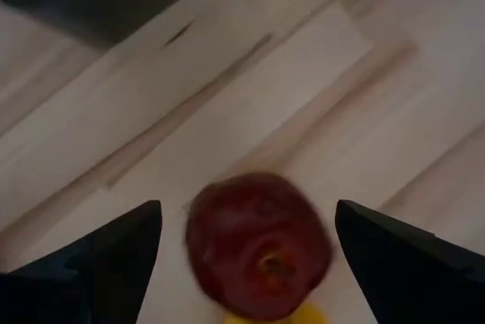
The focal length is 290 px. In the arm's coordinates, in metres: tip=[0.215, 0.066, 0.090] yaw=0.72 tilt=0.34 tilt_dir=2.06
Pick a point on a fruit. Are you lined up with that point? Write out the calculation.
Fruit: pixel (258, 246)
Spot straight below the gripper: (245, 207)
Error right in the picture ≈ 0.005 m
Error up in the picture ≈ -0.017 m
Picture right, in the arm's axes = (cos(yaw), sin(yaw)) = (cos(0.72), sin(0.72)) = (0.752, 0.659)
Picture up, in the arm's axes = (-sin(yaw), cos(yaw)) = (-0.659, 0.752)
Move = error right × picture right + error up × picture up = 0.005 × (0.752, 0.659) + (-0.017) × (-0.659, 0.752) = (0.015, -0.009) m
New position = tip + move = (0.215, 0.066) + (0.015, -0.009) = (0.230, 0.057) m
Length of the move = √(0.015² + (-0.009)²) = 0.017 m
Lined up (within 0.02 m)? 0.017 < 0.02, so yes
